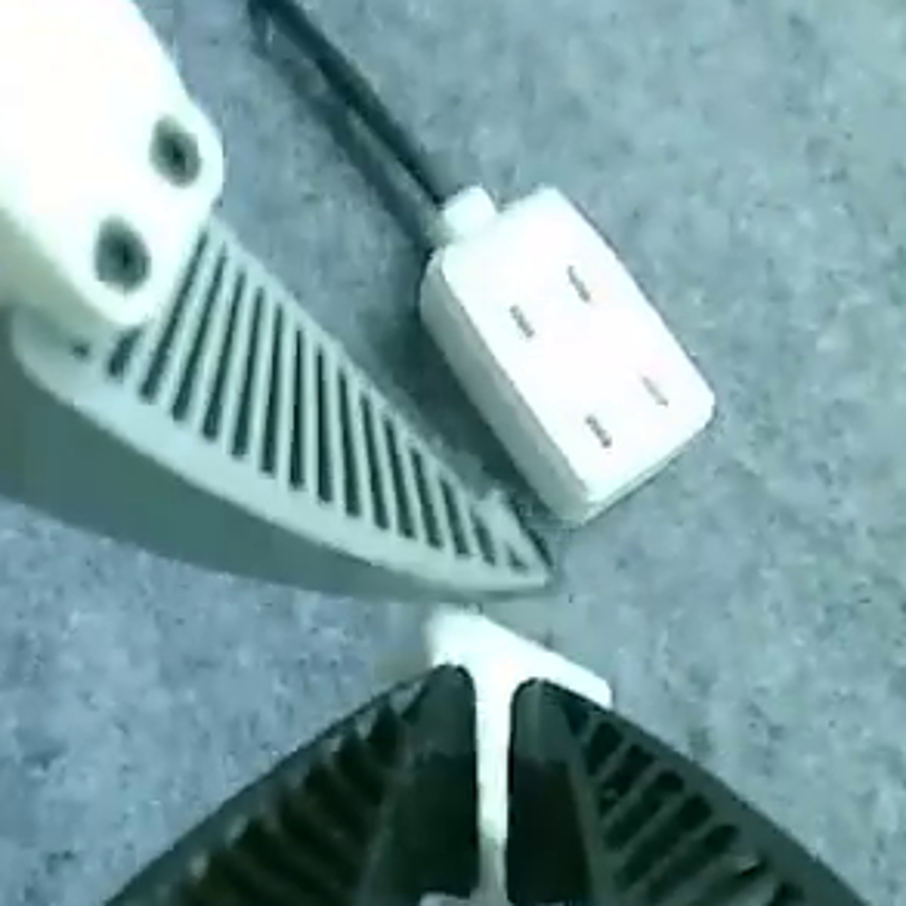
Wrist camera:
The plug at <558, 347> — real length?
5.9 centimeters

Please report the distance between the lens and the plug at <558, 347>.
22.8 centimeters

narrower than 6.3 centimeters, the plug at <558, 347>? Answer yes or no.
yes

